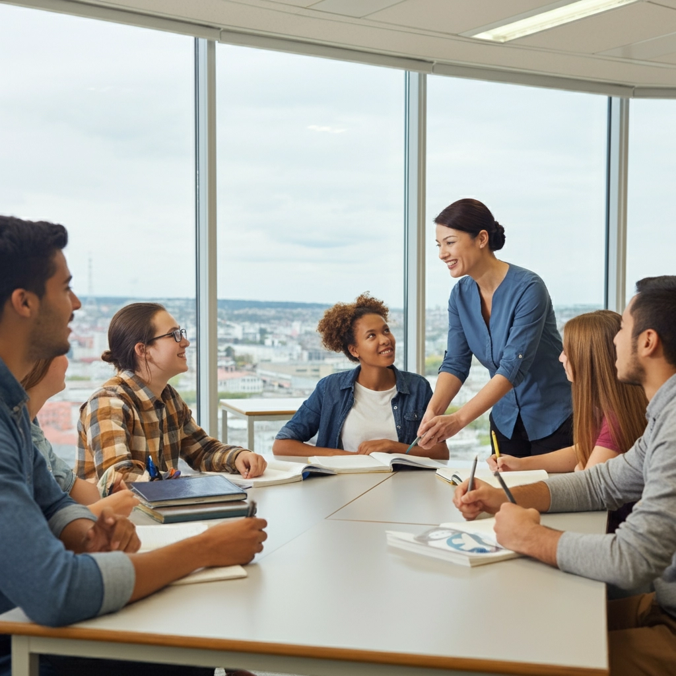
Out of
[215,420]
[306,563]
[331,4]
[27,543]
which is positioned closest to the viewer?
[27,543]

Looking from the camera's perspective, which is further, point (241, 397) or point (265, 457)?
point (241, 397)

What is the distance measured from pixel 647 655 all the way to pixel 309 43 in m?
3.78

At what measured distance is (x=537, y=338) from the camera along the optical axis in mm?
2992

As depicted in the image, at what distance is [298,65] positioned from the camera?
459 centimetres

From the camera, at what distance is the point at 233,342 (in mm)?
4512

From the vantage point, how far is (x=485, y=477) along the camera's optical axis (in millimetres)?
2270

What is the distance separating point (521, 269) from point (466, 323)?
0.35 metres

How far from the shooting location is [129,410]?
7.91 feet

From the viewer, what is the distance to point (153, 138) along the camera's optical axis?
13.8 ft

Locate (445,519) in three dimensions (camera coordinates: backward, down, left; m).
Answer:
(-1.94, 0.46, -0.27)

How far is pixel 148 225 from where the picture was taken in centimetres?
421

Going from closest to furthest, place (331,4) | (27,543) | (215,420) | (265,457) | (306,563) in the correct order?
(27,543)
(306,563)
(265,457)
(331,4)
(215,420)

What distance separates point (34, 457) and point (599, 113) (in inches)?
199

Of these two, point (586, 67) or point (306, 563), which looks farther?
point (586, 67)

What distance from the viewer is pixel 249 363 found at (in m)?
4.58

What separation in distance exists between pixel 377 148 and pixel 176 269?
1.54 meters

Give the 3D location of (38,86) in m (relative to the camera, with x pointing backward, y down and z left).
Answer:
(-3.83, -1.26, 1.50)

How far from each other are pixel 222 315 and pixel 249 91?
4.33 ft

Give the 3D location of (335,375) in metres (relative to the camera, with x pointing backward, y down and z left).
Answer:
(-3.25, 0.16, 0.01)

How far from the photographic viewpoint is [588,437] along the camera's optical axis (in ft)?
7.46

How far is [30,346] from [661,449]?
4.03 ft
